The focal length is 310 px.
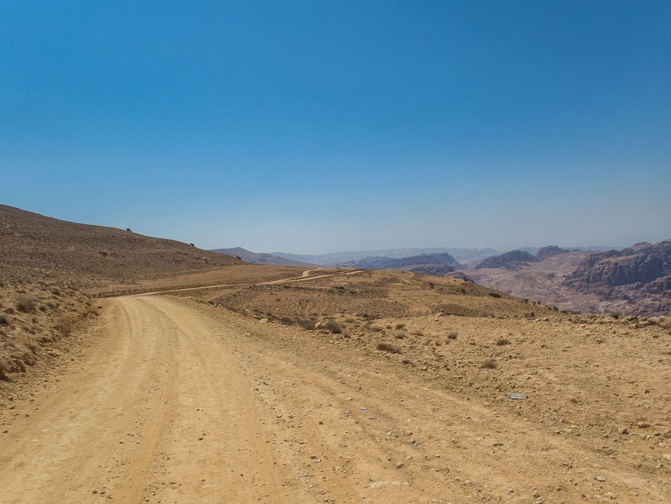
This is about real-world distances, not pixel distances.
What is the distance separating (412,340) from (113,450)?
14253 millimetres

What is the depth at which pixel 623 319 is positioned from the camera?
18939 millimetres

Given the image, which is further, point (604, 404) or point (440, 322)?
point (440, 322)

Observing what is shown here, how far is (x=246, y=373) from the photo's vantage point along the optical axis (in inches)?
476

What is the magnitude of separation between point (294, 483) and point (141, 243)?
290 feet

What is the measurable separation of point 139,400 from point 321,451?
6.07 meters

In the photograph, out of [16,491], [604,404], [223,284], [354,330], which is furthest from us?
[223,284]

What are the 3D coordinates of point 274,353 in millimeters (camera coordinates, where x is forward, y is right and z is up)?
(15183, -2969, -4911)

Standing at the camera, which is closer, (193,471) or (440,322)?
(193,471)

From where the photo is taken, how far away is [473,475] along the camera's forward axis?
21.1ft

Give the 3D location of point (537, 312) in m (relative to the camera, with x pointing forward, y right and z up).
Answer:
(32.99, 21.01, -6.39)

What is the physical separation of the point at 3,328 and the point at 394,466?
15715 mm

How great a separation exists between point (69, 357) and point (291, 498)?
12.8 metres

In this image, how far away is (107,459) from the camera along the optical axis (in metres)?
6.61

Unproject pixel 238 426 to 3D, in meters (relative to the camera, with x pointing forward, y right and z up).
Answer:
(8.19, -2.53, -4.57)

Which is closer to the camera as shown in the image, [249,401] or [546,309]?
[249,401]

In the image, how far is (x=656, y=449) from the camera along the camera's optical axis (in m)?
7.38

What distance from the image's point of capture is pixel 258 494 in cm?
578

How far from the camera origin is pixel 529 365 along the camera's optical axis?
13.0m

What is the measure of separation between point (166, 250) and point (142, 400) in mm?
74860

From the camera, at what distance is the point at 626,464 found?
6.89 metres

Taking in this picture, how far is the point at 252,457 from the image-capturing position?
6.88 m

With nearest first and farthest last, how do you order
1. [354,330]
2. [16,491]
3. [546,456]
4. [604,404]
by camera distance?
1. [16,491]
2. [546,456]
3. [604,404]
4. [354,330]
